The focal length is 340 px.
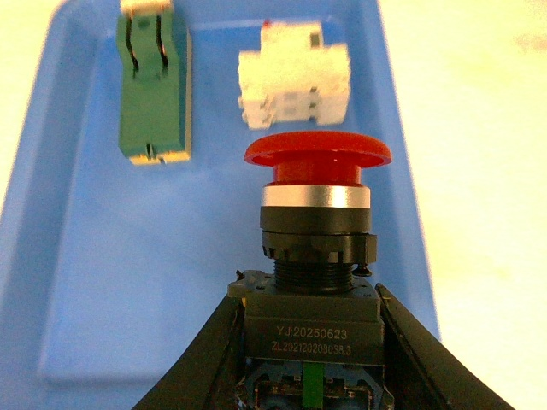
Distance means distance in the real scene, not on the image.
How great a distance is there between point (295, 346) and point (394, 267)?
141mm

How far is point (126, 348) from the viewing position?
8.34 inches

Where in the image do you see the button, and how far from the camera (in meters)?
(318, 213), 0.078 meters

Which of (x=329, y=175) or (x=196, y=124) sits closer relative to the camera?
(x=329, y=175)

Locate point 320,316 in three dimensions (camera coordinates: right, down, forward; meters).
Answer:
(0.011, 0.024, 0.076)

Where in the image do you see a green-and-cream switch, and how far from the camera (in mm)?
(153,84), 240 mm

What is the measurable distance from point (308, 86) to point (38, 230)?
0.658 ft

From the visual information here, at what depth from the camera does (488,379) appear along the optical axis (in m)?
0.197

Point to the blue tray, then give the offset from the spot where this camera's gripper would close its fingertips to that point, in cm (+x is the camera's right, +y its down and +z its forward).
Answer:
[76, 282], offset (-14.1, 2.7, 12.6)

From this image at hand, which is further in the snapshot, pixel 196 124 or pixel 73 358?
pixel 196 124

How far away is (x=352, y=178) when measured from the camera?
3.30 inches

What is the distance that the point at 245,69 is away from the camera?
0.233 m

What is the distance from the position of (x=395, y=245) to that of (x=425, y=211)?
5.1 cm

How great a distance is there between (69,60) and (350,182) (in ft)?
0.908

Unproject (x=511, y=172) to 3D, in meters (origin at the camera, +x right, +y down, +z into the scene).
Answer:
(0.169, -0.027, 0.240)

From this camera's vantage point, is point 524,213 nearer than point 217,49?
Yes

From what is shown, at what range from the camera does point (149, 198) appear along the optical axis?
0.246 meters

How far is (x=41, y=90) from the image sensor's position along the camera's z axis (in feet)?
0.796

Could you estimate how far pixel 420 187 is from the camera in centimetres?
24.0

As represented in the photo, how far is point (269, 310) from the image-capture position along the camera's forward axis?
77 mm
